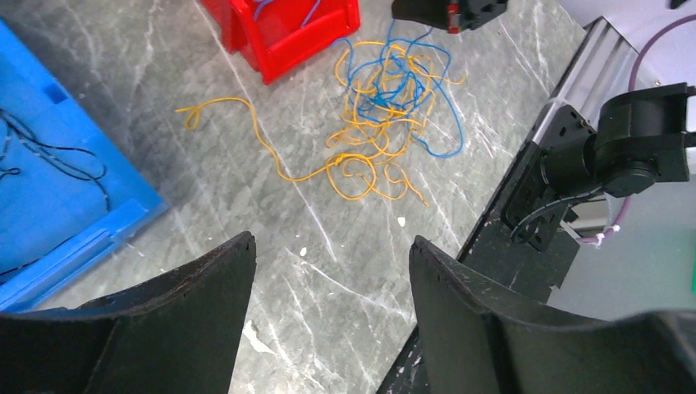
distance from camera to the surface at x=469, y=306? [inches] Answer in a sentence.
The surface at x=469, y=306 appears at a camera distance of 3.0 in.

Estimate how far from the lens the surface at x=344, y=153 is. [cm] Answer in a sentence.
Measured from the camera, the surface at x=344, y=153 is 35.7 cm away.

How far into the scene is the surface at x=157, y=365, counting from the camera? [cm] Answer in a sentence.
Looking through the camera, the surface at x=157, y=365 is about 7.2 cm away.

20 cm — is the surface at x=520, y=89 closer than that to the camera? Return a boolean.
false

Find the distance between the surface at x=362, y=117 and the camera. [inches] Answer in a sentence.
In this image, the depth of the surface at x=362, y=117 is roughly 14.6 in.

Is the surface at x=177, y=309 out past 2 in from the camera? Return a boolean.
true

